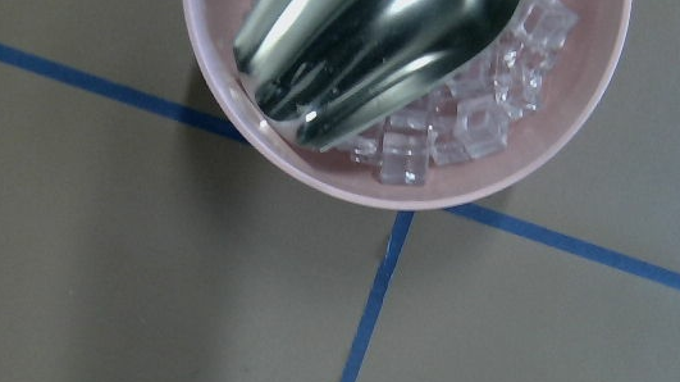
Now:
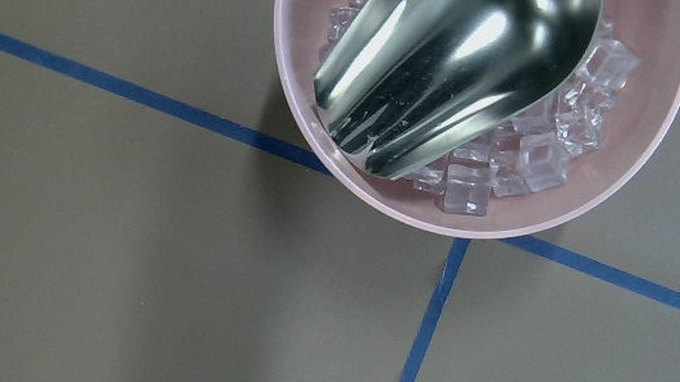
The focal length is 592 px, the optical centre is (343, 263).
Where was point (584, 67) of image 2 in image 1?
[521, 26]
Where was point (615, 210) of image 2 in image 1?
[560, 175]
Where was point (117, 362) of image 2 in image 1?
[48, 356]
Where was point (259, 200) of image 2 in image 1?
[190, 178]
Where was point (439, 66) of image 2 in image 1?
[369, 28]
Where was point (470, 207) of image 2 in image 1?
[409, 176]
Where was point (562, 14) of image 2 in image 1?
out of view
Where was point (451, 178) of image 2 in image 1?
[387, 148]
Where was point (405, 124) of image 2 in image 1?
[336, 92]
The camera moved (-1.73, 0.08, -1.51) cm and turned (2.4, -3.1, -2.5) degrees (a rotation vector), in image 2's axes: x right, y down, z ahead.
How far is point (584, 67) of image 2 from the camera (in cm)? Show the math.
Same point in image 1: (521, 26)
Lens distortion: small
Corrected for the turn = (521, 26) rotated by (-2.4, 3.1, 2.5) degrees = (563, 59)
Disparity in x = 563 - 584 = -21 px
Pixels from centre = 563 - 343 = 220 px
Depth = (focal length × move right - pixels from centre × move ahead) / disparity = (592 × (-1.73) - 220 × (-1.51)) / (-21) = (-1024.16 - (-332.2)) / (-21) = -691.96 / (-21) = 33.0 cm
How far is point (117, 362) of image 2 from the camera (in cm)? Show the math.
Same point in image 1: (48, 356)
Lens distortion: small
Corrected for the turn = (48, 356) rotated by (-2.4, 3.1, 2.5) degrees = (81, 367)
Disparity in x = 81 - 117 = -36 px
Pixels from centre = 81 - 343 = -262 px
Depth = (focal length × move right - pixels from centre × move ahead) / disparity = (592 × (-1.73) - (-262) × (-1.51)) / (-36) = (-1024.16 - 395.62) / (-36) = -1419.78 / (-36) = 39.4 cm
